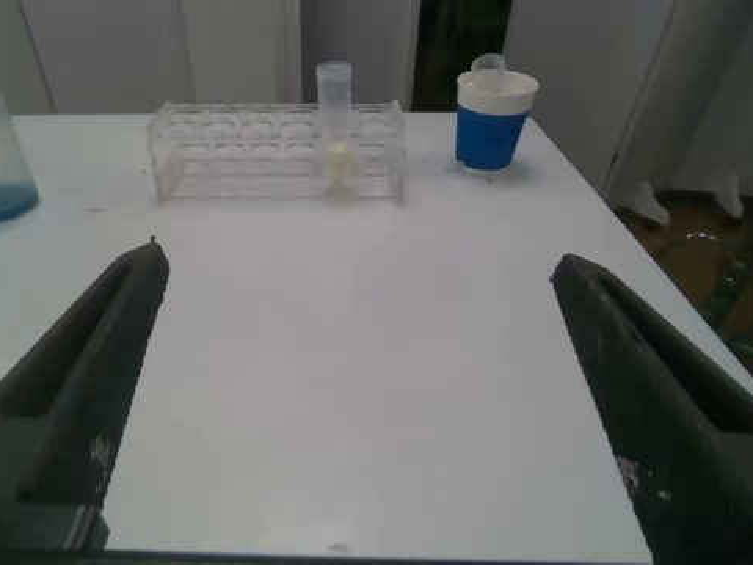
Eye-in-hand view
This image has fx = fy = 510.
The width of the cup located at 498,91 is 6.8 centimetres.
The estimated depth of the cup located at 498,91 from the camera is 50.3 centimetres.
